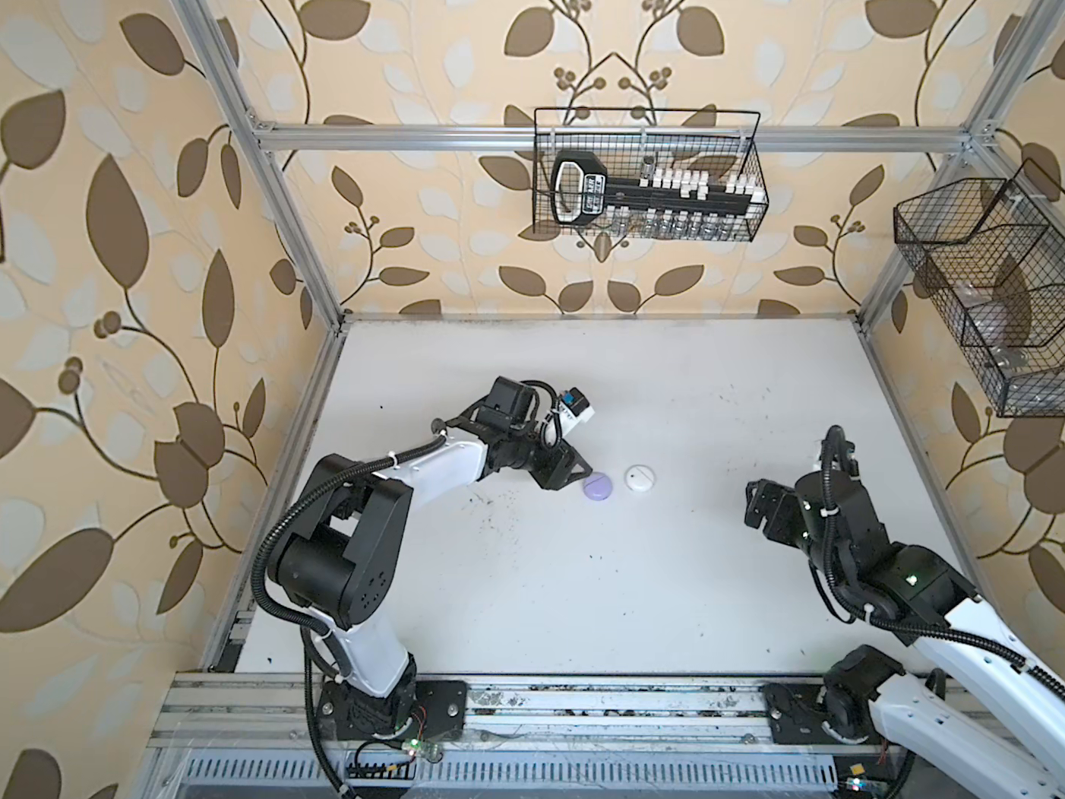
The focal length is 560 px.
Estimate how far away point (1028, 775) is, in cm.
50.8
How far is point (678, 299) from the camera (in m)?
1.223
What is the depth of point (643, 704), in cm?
76.3
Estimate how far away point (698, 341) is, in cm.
122.5
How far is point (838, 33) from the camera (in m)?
0.821
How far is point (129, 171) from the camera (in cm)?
69.7
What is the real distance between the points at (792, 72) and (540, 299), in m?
0.622
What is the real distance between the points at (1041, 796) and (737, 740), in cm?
33.4
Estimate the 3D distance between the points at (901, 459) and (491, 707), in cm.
80.7
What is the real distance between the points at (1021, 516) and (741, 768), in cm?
56.2
